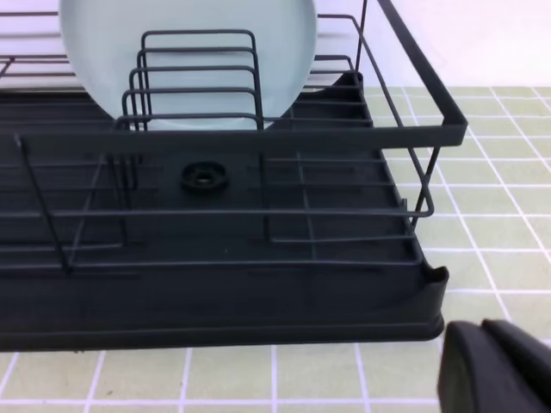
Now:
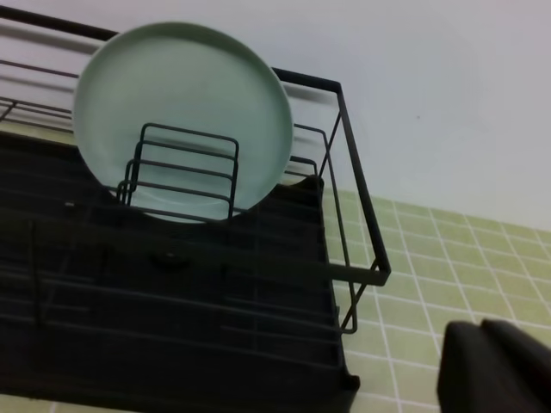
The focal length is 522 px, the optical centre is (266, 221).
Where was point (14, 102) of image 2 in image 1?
[11, 58]
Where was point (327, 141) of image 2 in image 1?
[358, 24]
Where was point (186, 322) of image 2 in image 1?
[232, 243]
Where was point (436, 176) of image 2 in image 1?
[493, 46]
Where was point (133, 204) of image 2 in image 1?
[150, 128]
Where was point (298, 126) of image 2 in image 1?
[321, 17]
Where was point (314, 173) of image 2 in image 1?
[349, 68]
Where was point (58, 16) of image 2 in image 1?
out of view
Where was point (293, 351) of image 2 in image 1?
[360, 255]
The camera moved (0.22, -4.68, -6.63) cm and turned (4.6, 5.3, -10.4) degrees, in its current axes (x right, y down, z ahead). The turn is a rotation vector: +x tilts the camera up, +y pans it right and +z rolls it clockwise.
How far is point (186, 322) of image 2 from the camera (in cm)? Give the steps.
Match in image 1: (232, 243)
Lens distortion: small
Corrected for the turn = (232, 243) rotated by (-4.6, -5.3, 10.4) degrees = (176, 274)
Parallax in y = 274 - 322 = -48 px
Pixels from centre = 274 - 221 = 53 px
Depth = (focal length × move down - pixels from centre × move ahead) / parallax = (522 × (-4.68) - 53 × (-6.63)) / (-48) = (-2442.96 - (-351.39)) / (-48) = -2091.57 / (-48) = 43.6 cm
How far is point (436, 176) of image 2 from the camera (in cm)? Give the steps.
Match in image 1: (493, 46)
Lens distortion: small
Corrected for the turn = (493, 46) rotated by (-4.6, -5.3, 10.4) degrees = (456, 134)
Parallax in y = 134 - 176 = -42 px
Pixels from centre = 134 - 221 = -87 px
Depth = (focal length × move down - pixels from centre × move ahead) / parallax = (522 × (-4.68) - (-87) × (-6.63)) / (-42) = (-2442.96 - 576.81) / (-42) = -3019.77 / (-42) = 71.9 cm
